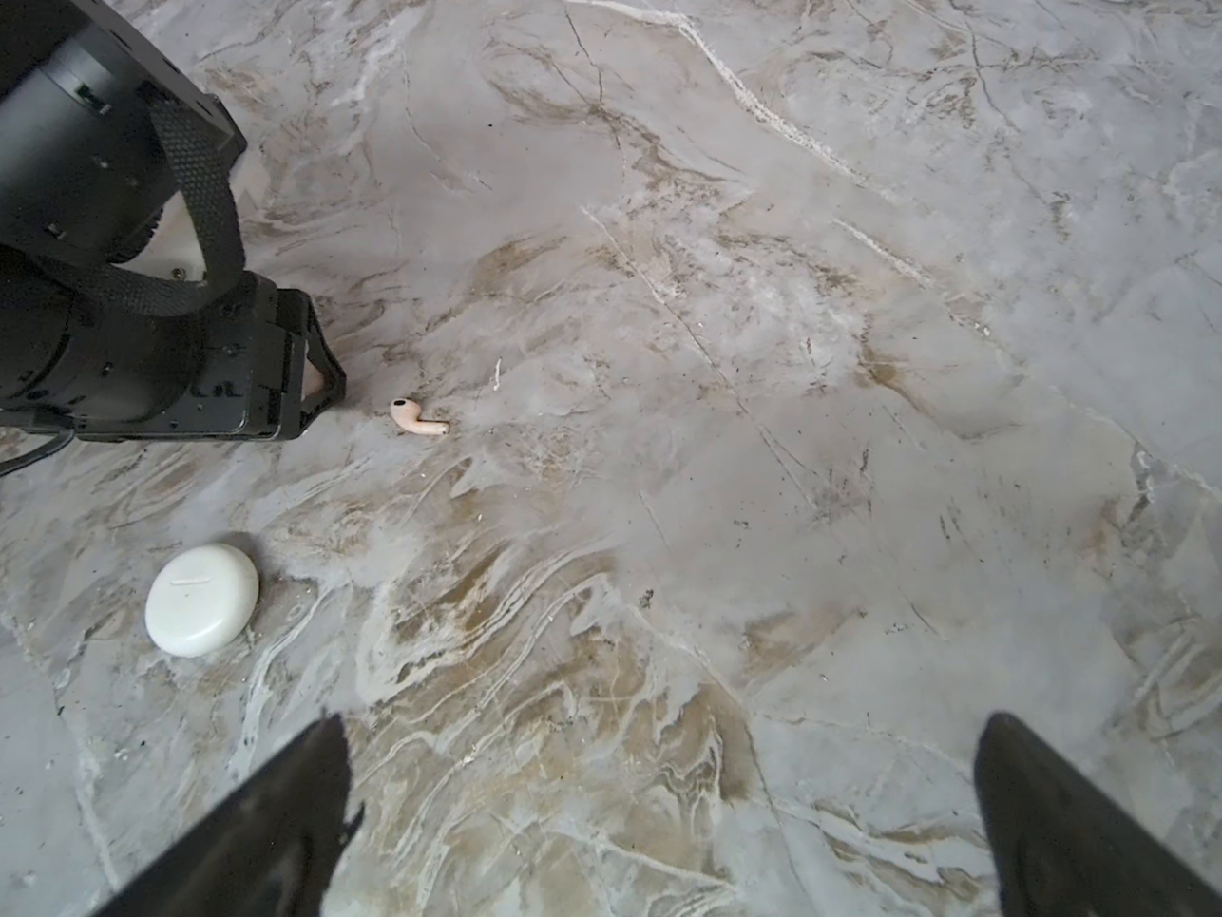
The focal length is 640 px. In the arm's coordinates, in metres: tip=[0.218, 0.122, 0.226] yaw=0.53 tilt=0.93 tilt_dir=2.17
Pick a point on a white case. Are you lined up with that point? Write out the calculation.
White case: pixel (202, 600)
Going straight down, the gripper lands at: (702, 734)
Error right in the image ≈ -0.237 m
Error up in the image ≈ 0.057 m
Image right, in the arm's axes = (cos(yaw), sin(yaw)) = (cos(0.53), sin(0.53)) = (0.863, 0.506)
Image up, in the arm's axes = (-sin(yaw), cos(yaw)) = (-0.506, 0.863)
Move = error right × image right + error up × image up = -0.237 × (0.863, 0.506) + 0.057 × (-0.506, 0.863) = (-0.233, -0.071) m
New position = tip + move = (0.218, 0.122) + (-0.233, -0.071) = (-0.015, 0.051) m
Length of the move = √((-0.233)² + (-0.071)²) = 0.244 m
Lined up (within 0.02 m)? 0.244 ≥ 0.02, so no
